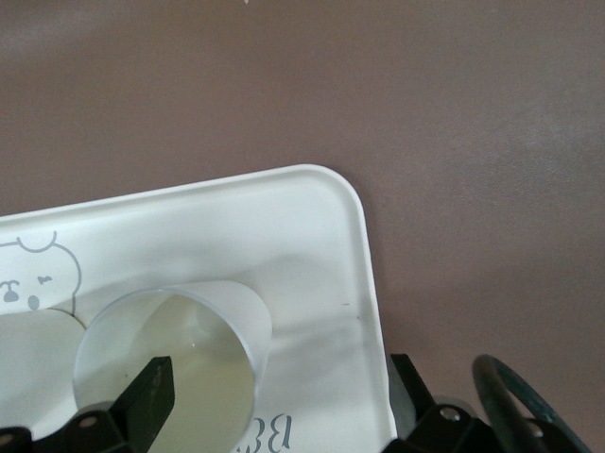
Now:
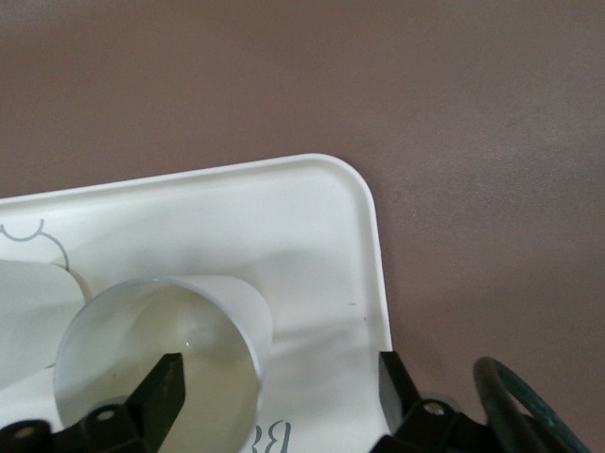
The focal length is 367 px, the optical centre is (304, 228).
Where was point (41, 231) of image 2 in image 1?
[54, 243]
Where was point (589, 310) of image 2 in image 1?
[570, 305]
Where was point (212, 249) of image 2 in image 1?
[213, 256]
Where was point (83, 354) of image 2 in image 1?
[98, 358]
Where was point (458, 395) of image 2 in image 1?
[447, 387]
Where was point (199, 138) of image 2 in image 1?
[198, 151]
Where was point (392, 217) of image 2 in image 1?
[382, 221]
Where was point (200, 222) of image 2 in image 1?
[202, 231]
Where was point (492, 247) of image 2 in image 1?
[476, 248]
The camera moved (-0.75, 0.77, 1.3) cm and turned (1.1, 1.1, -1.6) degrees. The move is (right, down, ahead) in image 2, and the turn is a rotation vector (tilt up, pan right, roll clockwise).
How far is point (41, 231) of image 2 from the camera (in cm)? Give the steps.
Same point in image 1: (54, 243)
Lens distortion: small
Without the rotation = (54, 243) rotated by (-1.1, -1.1, 1.6) degrees = (43, 243)
Disparity in y = 243 - 231 = 12 px
Pixels from centre = 243 - 228 = 15 px
Depth = (focal length * move down - pixels from centre * move ahead) / disparity = (367 * 0.77 - 15 * 1.3) / 12 = (282.59 - 19.5) / 12 = 263.09 / 12 = 21.9 cm
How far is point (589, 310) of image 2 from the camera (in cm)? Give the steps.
Same point in image 1: (570, 305)
Lens distortion: small
Without the rotation = (570, 305) rotated by (-1.1, -1.1, 1.6) degrees = (558, 319)
Disparity in x = 558 - 589 = -31 px
Pixels from centre = 558 - 304 = 254 px
Depth = (focal length * move right - pixels from centre * move ahead) / disparity = (367 * (-0.75) - 254 * 1.3) / (-31) = (-275.25 - 330.2) / (-31) = -605.45 / (-31) = 19.5 cm
